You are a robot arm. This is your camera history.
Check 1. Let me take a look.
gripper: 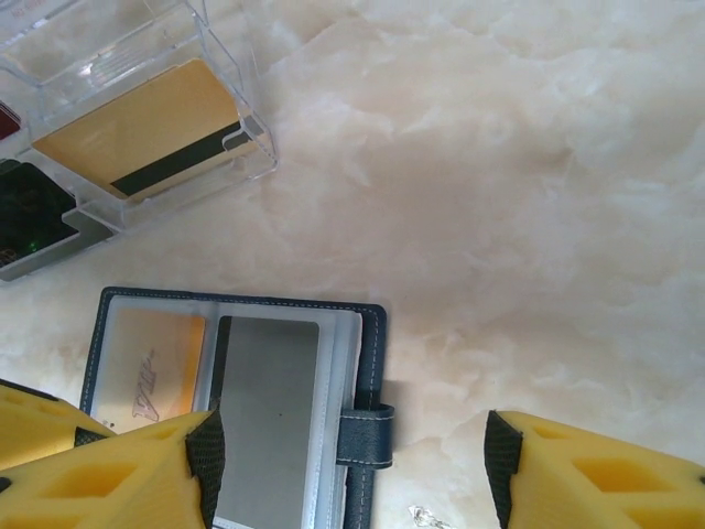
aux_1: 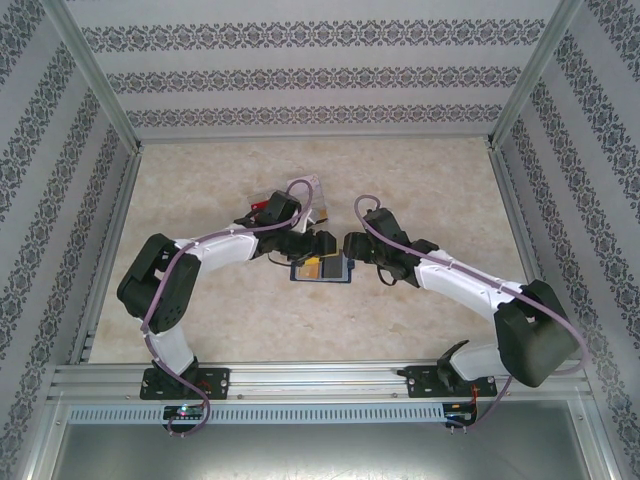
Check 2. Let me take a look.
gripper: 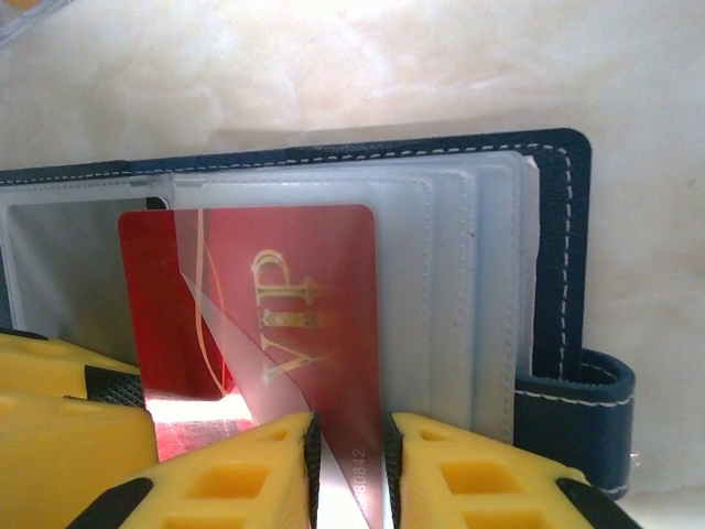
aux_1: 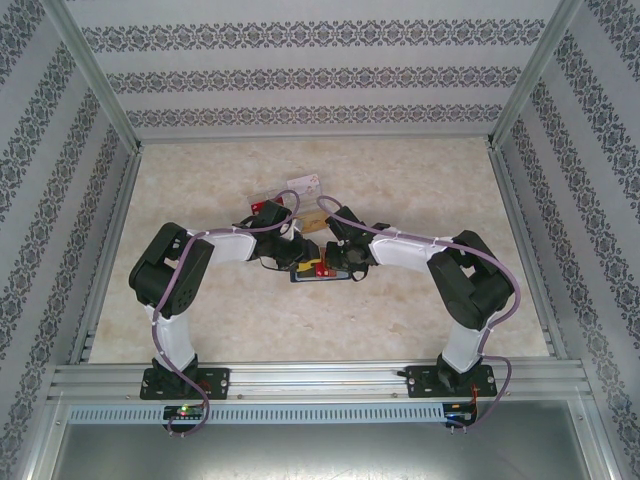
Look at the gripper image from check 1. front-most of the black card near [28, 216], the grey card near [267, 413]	The grey card.
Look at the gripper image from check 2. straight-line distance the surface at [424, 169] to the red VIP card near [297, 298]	4 cm.
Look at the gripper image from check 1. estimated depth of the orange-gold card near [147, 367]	21 cm.
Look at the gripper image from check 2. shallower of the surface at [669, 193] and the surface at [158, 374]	The surface at [669, 193].
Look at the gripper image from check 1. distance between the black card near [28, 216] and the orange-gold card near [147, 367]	11 cm.
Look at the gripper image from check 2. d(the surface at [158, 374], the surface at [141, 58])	7 cm.
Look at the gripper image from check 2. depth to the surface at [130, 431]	8 cm.
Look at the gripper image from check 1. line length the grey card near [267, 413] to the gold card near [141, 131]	14 cm.
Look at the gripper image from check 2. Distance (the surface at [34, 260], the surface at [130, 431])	7 cm.
